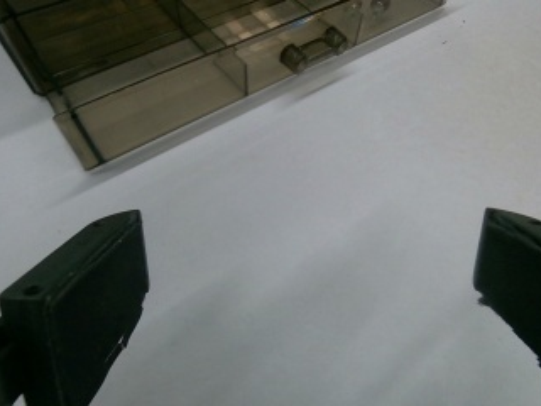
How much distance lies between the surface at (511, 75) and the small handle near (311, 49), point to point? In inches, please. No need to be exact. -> Around 4 in.
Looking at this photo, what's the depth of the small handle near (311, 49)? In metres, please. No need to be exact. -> Roughly 0.17 m from the viewpoint.
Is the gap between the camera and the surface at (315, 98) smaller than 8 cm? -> no
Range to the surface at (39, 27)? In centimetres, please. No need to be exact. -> Its depth is about 16 cm.
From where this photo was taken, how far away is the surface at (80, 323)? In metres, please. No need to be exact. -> Roughly 0.06 m.
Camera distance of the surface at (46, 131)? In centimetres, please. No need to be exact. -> It's 17 cm away.
